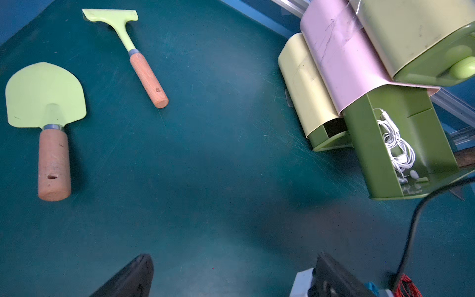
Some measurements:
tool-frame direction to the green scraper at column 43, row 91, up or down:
up
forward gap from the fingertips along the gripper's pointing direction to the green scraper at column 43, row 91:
16.4 centimeters
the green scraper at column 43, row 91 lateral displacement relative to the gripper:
left by 24.7 centimeters
